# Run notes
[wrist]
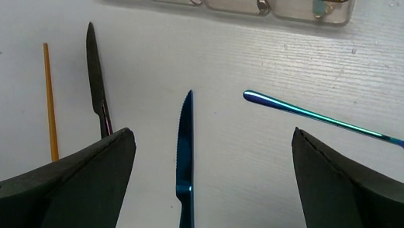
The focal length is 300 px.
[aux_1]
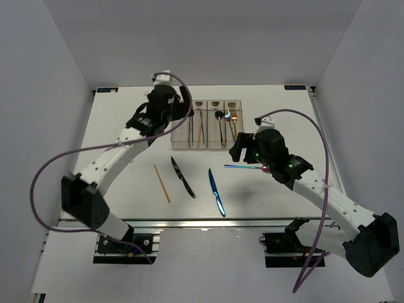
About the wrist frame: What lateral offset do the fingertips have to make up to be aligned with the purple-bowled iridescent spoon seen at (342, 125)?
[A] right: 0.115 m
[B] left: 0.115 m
A
